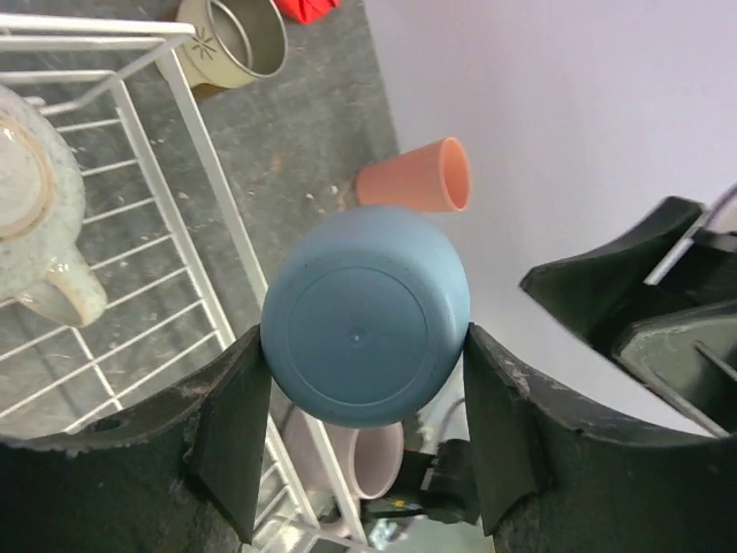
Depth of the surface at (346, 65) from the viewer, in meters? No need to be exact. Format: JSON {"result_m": 0.58}
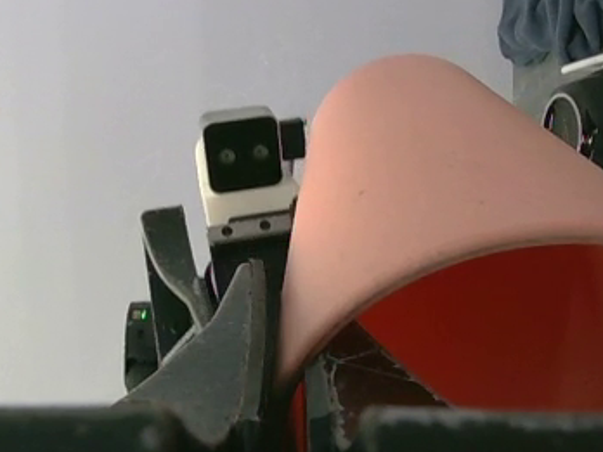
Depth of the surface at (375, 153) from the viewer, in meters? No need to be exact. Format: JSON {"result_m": 0.13}
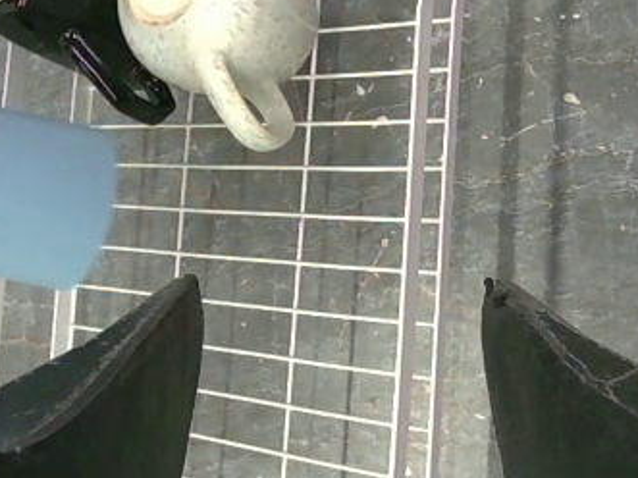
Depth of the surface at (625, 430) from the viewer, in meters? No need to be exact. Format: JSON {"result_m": 0.08}
